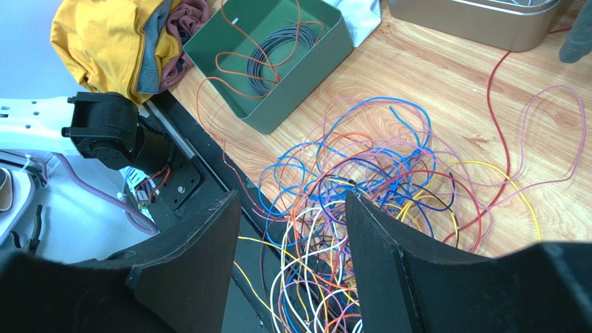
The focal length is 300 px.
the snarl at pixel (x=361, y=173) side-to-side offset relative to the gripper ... 8.1cm to the right
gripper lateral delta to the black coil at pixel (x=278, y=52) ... 2.2cm to the left
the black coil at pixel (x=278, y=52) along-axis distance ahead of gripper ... 35.2cm
